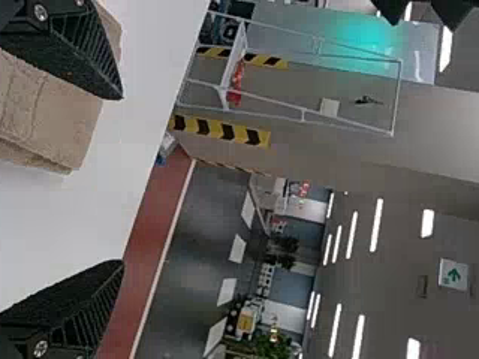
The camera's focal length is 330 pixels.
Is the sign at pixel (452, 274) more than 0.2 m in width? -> Yep.
